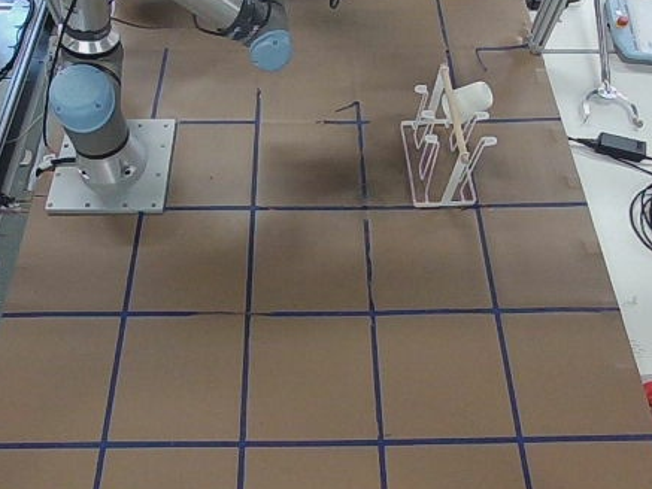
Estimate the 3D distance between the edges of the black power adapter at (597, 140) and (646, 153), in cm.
11.6
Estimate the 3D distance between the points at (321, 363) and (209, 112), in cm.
66.1
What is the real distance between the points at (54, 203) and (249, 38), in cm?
56.9
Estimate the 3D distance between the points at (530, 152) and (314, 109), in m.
0.505
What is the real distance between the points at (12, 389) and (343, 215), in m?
0.711
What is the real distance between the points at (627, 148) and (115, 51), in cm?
118.9
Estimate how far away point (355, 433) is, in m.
0.950
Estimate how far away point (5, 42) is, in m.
2.396
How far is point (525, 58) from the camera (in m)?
1.394
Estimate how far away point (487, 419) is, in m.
0.959
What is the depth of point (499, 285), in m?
1.084
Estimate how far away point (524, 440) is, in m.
0.941
